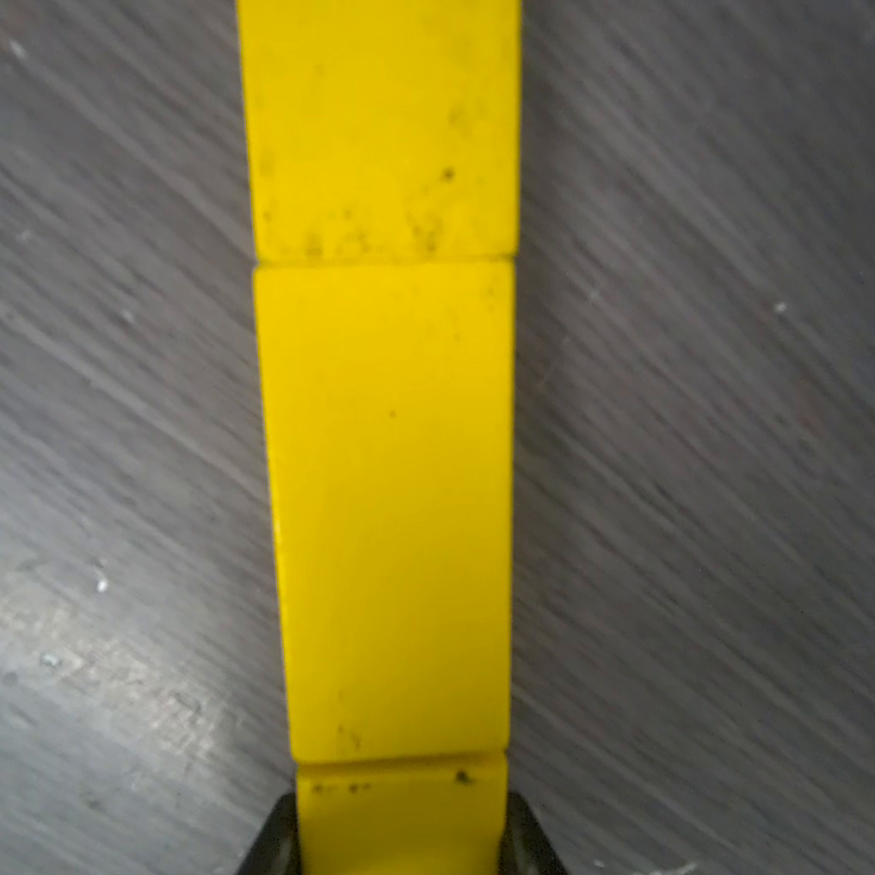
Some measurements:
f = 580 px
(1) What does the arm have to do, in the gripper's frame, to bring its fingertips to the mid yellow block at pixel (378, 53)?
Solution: 0.2in left, 3.9in up, 0.5in forward.
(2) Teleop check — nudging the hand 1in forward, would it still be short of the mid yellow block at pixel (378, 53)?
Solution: Nope.
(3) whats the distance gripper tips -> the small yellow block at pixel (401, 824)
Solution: Approximately 0.7in.
